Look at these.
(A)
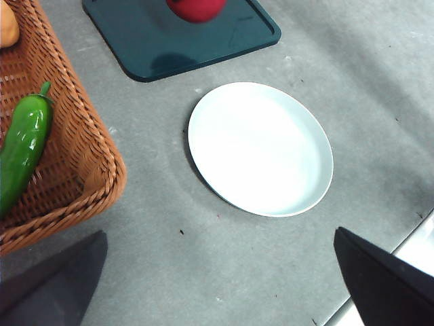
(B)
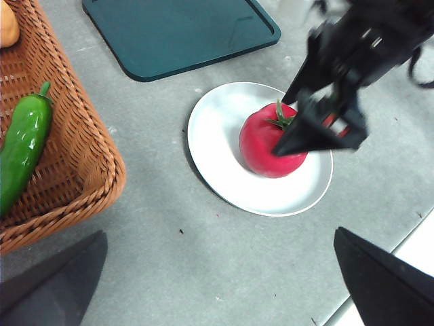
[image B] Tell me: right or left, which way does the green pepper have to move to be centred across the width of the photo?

Right

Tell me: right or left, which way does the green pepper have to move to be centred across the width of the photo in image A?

Right

